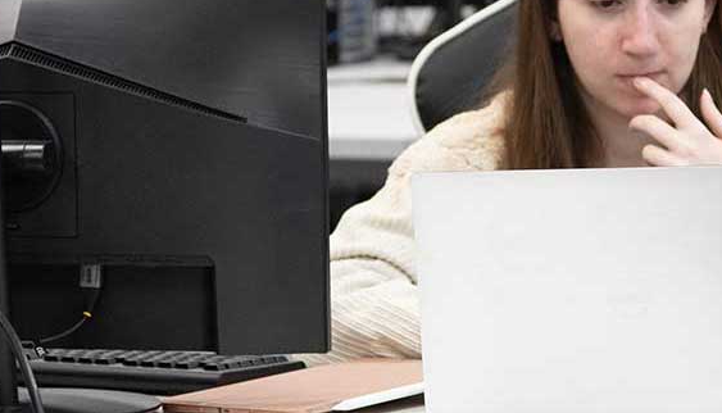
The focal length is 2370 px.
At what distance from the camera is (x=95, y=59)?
208 centimetres

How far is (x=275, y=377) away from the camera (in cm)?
227

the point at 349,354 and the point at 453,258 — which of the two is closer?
the point at 453,258

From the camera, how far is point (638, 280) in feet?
6.15

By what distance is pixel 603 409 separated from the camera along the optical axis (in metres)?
1.93

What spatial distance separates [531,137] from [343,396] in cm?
50

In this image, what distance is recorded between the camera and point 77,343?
2141 mm

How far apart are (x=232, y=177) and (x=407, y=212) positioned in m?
0.43

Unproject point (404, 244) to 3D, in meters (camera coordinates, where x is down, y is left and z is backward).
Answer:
(0.04, -0.04, -2.45)

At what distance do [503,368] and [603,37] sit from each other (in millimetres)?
585

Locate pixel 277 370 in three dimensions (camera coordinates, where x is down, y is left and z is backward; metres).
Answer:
(0.16, 0.08, -2.31)

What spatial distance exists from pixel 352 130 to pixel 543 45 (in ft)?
4.46

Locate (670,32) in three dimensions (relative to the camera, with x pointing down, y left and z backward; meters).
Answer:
(-0.18, -0.31, -2.40)

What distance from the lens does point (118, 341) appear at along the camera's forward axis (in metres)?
2.13

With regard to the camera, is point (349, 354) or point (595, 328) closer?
point (595, 328)

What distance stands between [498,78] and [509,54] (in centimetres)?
10

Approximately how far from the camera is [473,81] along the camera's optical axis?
2.85 meters

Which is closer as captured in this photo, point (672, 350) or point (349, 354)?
point (672, 350)

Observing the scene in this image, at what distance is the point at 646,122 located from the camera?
2244 millimetres

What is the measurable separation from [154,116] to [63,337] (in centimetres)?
23

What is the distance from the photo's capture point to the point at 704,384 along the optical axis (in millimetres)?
1919
